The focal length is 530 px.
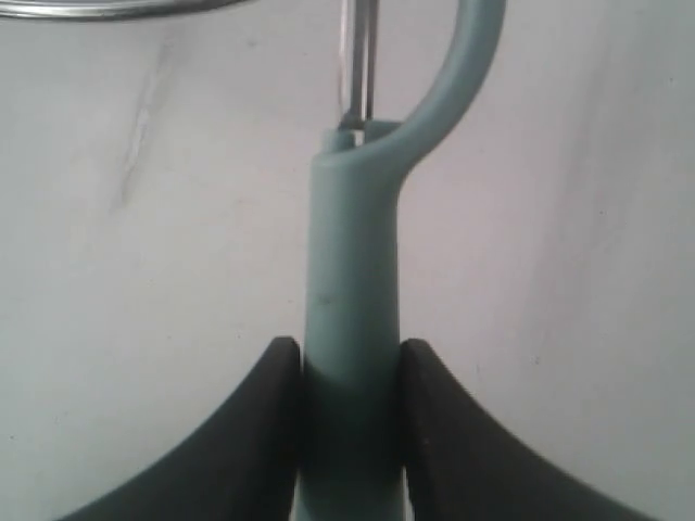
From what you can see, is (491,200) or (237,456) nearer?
(237,456)

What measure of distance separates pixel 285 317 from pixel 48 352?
11.1 cm

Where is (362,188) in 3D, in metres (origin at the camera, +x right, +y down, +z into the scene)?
(0.003, -0.010, 0.106)

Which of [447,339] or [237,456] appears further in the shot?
[447,339]

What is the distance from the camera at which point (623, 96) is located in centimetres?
23.9

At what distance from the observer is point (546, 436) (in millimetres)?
241

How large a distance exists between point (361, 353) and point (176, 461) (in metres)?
0.041

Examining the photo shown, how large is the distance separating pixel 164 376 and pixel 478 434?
20.1 cm

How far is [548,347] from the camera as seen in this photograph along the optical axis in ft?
0.792

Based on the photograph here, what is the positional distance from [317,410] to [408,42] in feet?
0.619

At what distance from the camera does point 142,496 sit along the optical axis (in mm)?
63

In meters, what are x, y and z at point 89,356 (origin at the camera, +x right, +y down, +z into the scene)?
(-0.119, 0.055, 0.250)

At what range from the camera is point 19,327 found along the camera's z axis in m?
0.251

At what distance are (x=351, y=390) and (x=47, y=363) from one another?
0.675 feet

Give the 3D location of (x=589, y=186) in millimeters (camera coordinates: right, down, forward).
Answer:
(108, -23, 240)

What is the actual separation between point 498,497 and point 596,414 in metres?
0.207

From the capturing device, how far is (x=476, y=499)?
0.063m

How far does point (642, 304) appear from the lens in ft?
0.786

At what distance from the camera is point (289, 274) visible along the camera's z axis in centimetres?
24.6

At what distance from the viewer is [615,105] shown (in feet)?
0.786
